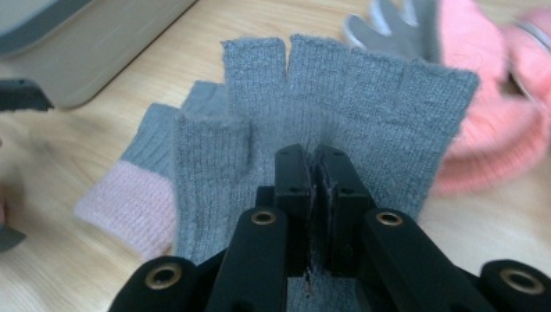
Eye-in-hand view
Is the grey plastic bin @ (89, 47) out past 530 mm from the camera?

No.

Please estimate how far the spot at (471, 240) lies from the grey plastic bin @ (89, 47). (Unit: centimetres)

Best guess: 34.4 cm.

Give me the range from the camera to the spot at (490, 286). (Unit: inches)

Roughly 2.1 in.

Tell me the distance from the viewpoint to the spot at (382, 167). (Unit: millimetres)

I'd estimate 111 mm.

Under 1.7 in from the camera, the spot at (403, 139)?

No.

